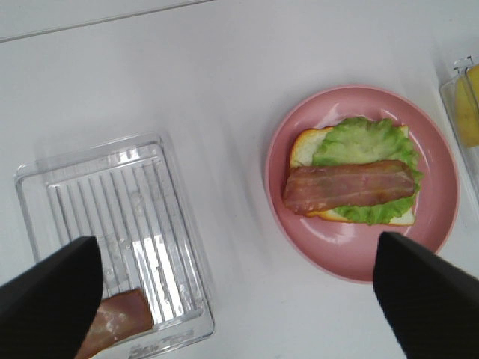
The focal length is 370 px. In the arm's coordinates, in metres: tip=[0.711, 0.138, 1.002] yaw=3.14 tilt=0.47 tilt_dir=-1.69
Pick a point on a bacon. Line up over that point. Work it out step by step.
Bacon: at (316, 188)
Where the gripper would land: (216, 217)
Error right in the picture ≈ 0.101 m
Error up in the picture ≈ 0.031 m
Picture right, in the arm's axes = (cos(yaw), sin(yaw)) = (cos(3.14), sin(3.14)) = (-1.000, 0.002)
Picture up, in the arm's axes = (-sin(yaw), cos(yaw)) = (-0.002, -1.000)
Move = error right × picture right + error up × picture up = 0.101 × (-1.000, 0.002) + 0.031 × (-0.002, -1.000) = (-0.101, -0.031) m
New position = tip + move = (0.711, 0.138) + (-0.101, -0.031) = (0.610, 0.107) m
Distance to move = √((-0.101)² + (-0.031)²) = 0.106 m
Lined up before the move (within 0.02 m)? 0.106 ≥ 0.02, so no
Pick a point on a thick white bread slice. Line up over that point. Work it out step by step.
Thick white bread slice: at (310, 138)
Where the gripper would land: (216, 217)
Error right in the picture ≈ 0.098 m
Error up in the picture ≈ 0.085 m
Picture right, in the arm's axes = (cos(yaw), sin(yaw)) = (cos(3.14), sin(3.14)) = (-1.000, 0.002)
Picture up, in the arm's axes = (-sin(yaw), cos(yaw)) = (-0.002, -1.000)
Move = error right × picture right + error up × picture up = 0.098 × (-1.000, 0.002) + 0.085 × (-0.002, -1.000) = (-0.098, -0.085) m
New position = tip + move = (0.711, 0.138) + (-0.098, -0.085) = (0.613, 0.053) m
Distance to move = √((-0.098)² + (-0.085)²) = 0.130 m
Lined up before the move (within 0.02 m)? 0.130 ≥ 0.02, so no
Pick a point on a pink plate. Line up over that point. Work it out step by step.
Pink plate: at (340, 247)
Where the gripper would land: (216, 217)
Error right in the picture ≈ 0.133 m
Error up in the picture ≈ -0.030 m
Picture right, in the arm's axes = (cos(yaw), sin(yaw)) = (cos(3.14), sin(3.14)) = (-1.000, 0.002)
Picture up, in the arm's axes = (-sin(yaw), cos(yaw)) = (-0.002, -1.000)
Move = error right × picture right + error up × picture up = 0.133 × (-1.000, 0.002) + (-0.030) × (-0.002, -1.000) = (-0.133, 0.030) m
New position = tip + move = (0.711, 0.138) + (-0.133, 0.030) = (0.578, 0.168) m
Distance to move = √((-0.133)² + 0.030²) = 0.136 m
Lined up before the move (within 0.02 m)? 0.136 ≥ 0.02, so no
